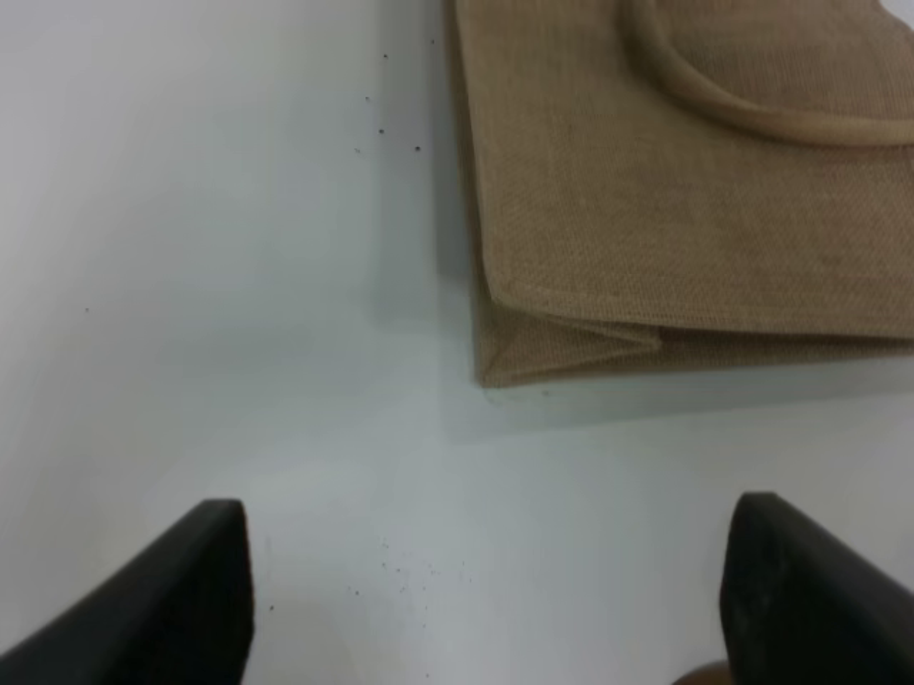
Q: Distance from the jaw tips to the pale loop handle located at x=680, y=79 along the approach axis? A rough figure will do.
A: about 35 cm
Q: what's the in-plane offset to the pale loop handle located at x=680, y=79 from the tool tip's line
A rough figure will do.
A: 11 cm right; 3 cm up
